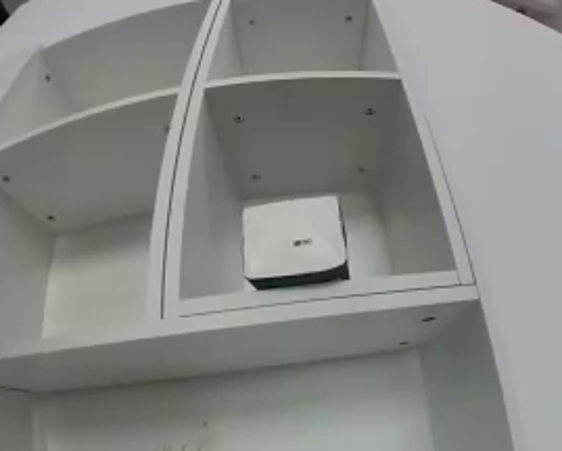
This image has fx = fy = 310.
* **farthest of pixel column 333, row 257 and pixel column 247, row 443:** pixel column 247, row 443
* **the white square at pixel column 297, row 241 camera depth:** 10.6 inches
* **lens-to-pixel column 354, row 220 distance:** 22.8 inches
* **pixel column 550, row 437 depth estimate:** 11.5 inches
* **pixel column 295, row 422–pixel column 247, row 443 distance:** 3.2 inches
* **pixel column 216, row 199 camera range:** 17.7 inches
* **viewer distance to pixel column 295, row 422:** 16.2 inches
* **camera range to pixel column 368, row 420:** 15.5 inches
